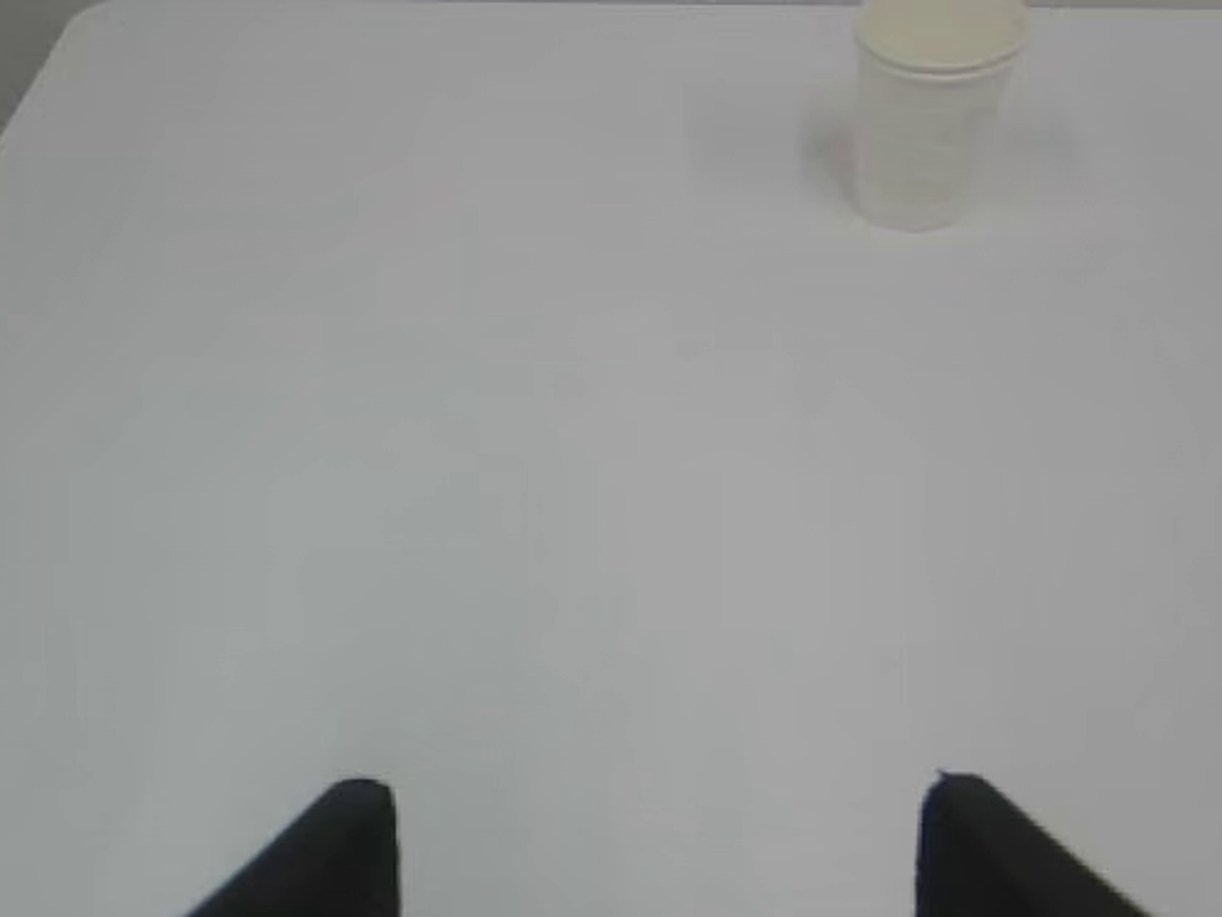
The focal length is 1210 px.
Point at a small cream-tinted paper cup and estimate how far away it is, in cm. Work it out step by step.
Position in the image: (935, 60)
Edges: (856, 115), (994, 115)
Apparent span = 994 - 856 = 138 px
Actual span ≈ 5.8 cm
Depth = focal length * actual span / apparent span = 1210 * 5.8 / 138 = 50.9 cm
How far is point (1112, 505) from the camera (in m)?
0.459
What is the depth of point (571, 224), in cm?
57.1
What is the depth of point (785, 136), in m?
0.618
